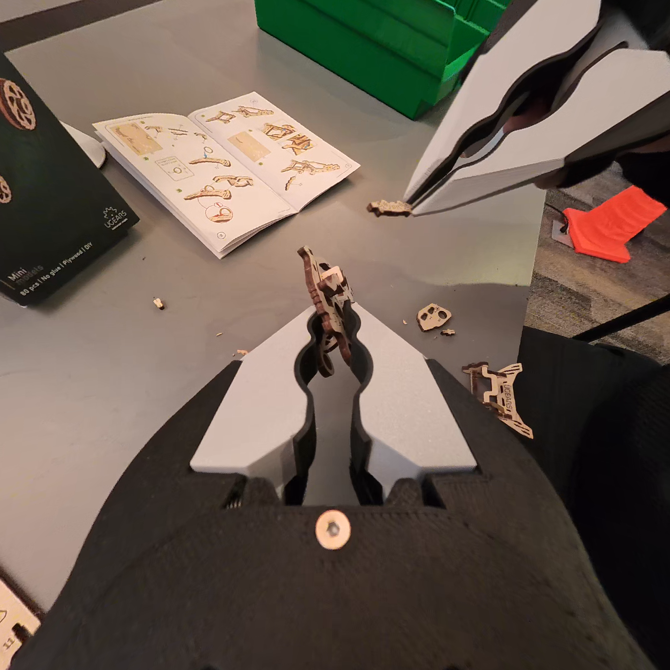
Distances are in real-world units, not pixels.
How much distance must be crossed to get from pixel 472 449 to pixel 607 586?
0.621 feet

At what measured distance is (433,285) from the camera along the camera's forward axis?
25.5cm

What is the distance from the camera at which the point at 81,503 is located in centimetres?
14.8

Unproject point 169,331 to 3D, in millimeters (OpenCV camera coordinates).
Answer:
(-115, -3, 195)

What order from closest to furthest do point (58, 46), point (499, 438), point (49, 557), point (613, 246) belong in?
point (499, 438), point (49, 557), point (58, 46), point (613, 246)

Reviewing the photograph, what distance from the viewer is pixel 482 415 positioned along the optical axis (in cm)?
7.5

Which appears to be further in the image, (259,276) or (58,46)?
(58,46)

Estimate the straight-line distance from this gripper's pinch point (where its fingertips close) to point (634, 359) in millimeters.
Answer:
316

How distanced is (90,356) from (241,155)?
0.730 ft

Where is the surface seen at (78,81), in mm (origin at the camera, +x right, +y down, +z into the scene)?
(-258, -255, 283)

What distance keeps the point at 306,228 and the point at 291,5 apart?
326 millimetres

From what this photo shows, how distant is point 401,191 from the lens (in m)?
0.302

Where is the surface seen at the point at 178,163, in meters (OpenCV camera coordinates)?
(-0.136, -0.149, 0.244)

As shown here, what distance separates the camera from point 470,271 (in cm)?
27.1

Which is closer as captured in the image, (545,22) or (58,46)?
(545,22)

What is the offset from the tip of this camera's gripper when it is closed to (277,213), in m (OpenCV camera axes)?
(-0.051, -0.092, 0.097)

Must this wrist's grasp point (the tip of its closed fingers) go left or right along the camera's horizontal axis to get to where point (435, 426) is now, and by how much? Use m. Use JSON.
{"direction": "right", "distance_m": 0.026}

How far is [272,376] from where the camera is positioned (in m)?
0.088

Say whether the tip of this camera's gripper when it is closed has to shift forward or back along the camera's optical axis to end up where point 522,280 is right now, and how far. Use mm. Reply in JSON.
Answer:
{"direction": "forward", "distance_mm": 126}

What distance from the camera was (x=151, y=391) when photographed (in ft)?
0.581

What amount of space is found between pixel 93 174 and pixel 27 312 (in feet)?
0.328

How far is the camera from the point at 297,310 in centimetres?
22.0

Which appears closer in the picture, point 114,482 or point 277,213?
point 114,482

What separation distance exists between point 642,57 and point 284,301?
0.209 m

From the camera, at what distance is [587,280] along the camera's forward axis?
134.8cm

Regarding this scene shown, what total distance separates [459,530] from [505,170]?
0.142 metres

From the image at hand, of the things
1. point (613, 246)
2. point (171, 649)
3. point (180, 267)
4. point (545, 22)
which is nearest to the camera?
point (171, 649)
